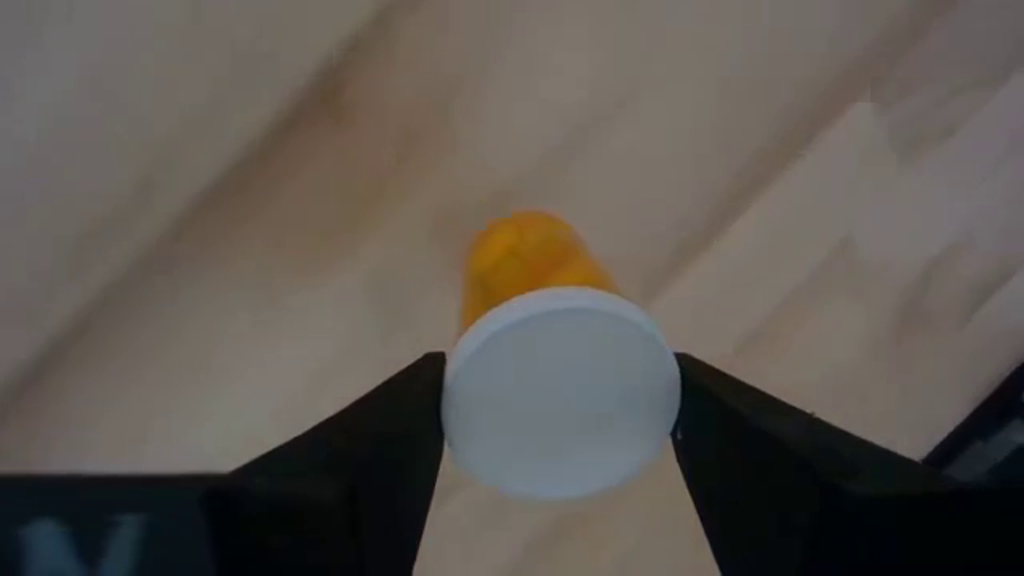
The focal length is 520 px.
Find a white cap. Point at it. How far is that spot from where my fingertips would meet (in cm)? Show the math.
Where the fingertips would meet: at (563, 384), depth ≈ 11.0 cm
White cap: at (560, 400), depth ≈ 9.1 cm
Ahead = object depth − fingertip depth = 9.1 − 11.0 = -1.9 cm
Right of the fingertips ≈ -0.2 cm
Down from the fingertips ≈ 0.0 cm
Straight-line distance = √(ahead² + right² + down²) = √((-1.9)² + (-0.2)² + 0.0²) = 1.9 cm
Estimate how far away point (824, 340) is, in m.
0.24
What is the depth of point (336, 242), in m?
0.17
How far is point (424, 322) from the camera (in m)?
0.18
